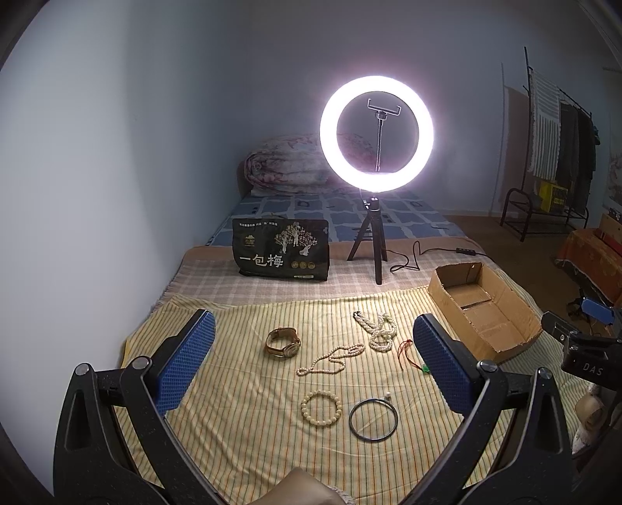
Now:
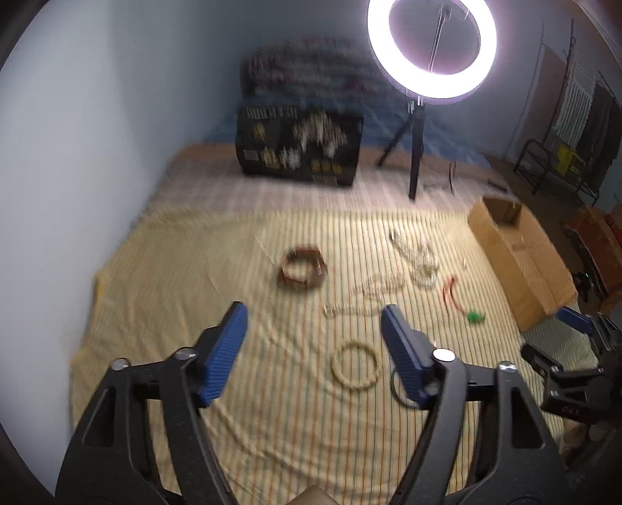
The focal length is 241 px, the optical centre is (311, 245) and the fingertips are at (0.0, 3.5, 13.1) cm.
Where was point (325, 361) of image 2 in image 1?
[297, 406]
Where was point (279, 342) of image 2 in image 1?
[263, 393]
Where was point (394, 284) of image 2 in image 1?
[355, 350]
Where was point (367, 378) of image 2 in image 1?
[329, 418]
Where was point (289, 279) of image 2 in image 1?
[271, 350]
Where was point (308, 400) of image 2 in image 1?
[283, 433]
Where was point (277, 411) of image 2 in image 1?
[259, 440]
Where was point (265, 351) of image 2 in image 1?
[253, 399]
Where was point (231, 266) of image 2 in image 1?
[230, 341]
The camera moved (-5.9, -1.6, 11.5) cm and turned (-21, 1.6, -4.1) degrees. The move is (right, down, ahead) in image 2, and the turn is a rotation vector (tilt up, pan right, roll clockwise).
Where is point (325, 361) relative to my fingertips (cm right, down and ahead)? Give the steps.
Same point in image 1: (297, 406)
Lens distortion: too large to triangulate
Estimated depth: about 24.7 cm
Right of the camera: about 1.6 cm
Down from the camera: about 13.0 cm
Offset = (right, down, depth) - fingertips = (1.6, 13.0, 24.7) - (0.0, 3.5, 13.1) = (1.6, 9.5, 11.6) cm
Is that point where the fingertips would close? no
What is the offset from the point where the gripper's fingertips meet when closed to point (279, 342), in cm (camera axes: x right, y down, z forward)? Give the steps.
Same point in image 1: (263, 393)
Lens distortion: too large to triangulate
Estimated depth: about 25.9 cm
Right of the camera: about -3.7 cm
Down from the camera: about 11.1 cm
Offset = (right, down, depth) - fingertips = (-3.7, 11.1, 25.9) - (0.0, 3.5, 13.1) = (-3.7, 7.6, 12.8) cm
Is that point where the fingertips would close? no
